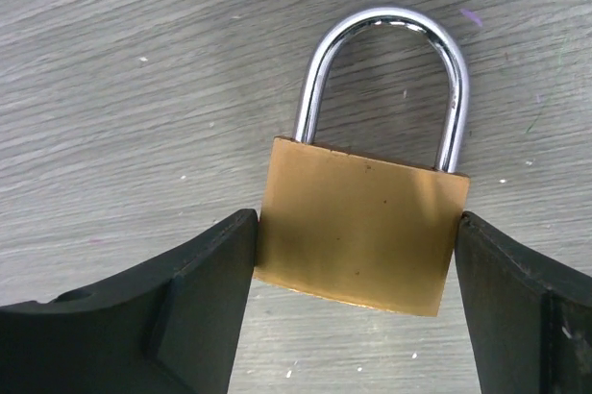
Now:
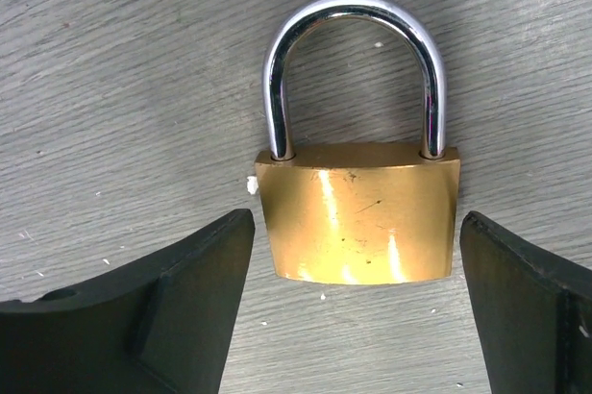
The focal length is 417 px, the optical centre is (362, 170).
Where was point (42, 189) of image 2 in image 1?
hidden
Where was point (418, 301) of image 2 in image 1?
hidden
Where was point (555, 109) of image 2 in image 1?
out of view
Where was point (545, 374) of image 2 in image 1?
on the gripper
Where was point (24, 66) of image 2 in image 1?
[222, 163]
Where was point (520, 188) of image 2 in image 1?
out of view
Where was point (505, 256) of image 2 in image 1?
on the gripper
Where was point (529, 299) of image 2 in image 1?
on the gripper
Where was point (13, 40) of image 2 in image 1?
[220, 146]
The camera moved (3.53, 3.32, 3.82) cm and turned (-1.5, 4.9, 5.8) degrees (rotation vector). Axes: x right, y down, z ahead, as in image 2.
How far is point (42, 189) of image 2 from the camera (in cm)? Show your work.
Same point in image 1: hidden, so can't triangulate
Depth by eye ≈ 16.0 cm
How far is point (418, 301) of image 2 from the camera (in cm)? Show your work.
Same point in image 1: hidden, so can't triangulate
Depth by eye ≈ 18.2 cm
